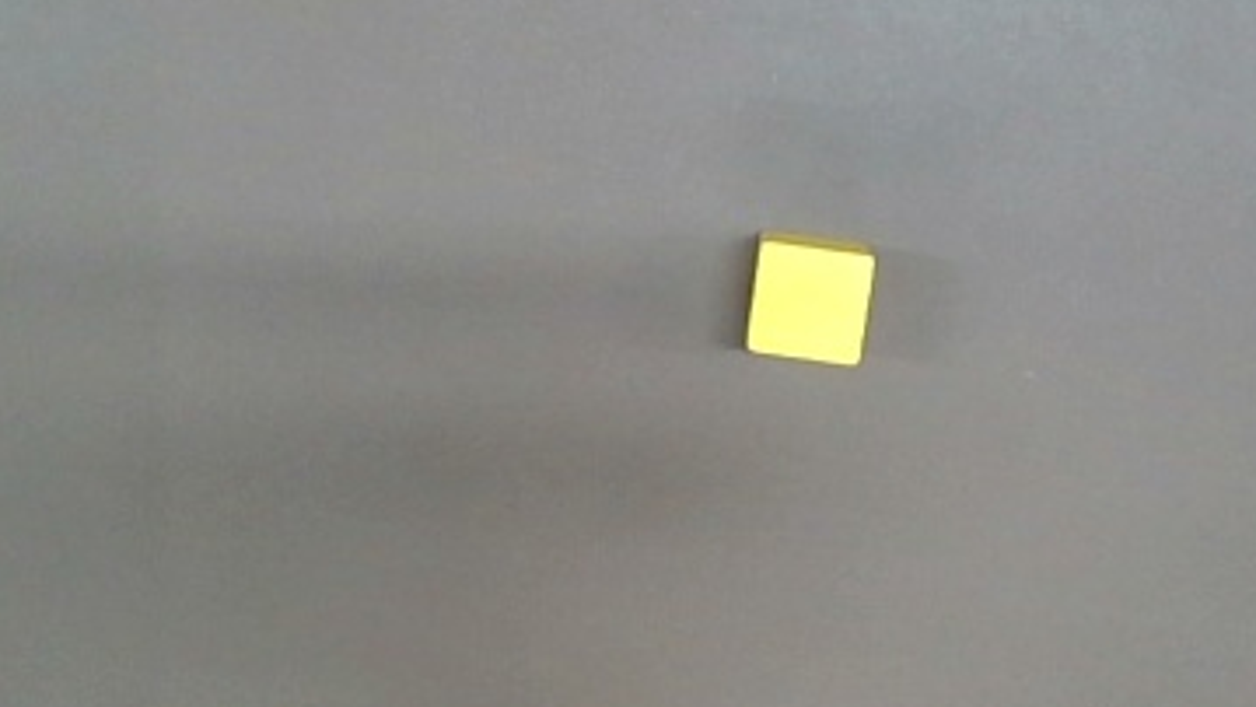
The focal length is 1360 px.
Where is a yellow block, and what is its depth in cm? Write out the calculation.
Location: (813, 281)
Endpoints: (802, 357), (819, 239)
Size in pixels = √((819 − 802)² + (357 − 239)²) = 119 px
Physical size ≈ 5.2 cm
Depth = focal length × physical size / size in pixels = 1360 × 5.2 / 119 = 59.4 cm
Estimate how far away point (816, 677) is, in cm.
66.0
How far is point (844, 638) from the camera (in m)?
0.657
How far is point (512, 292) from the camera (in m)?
0.635
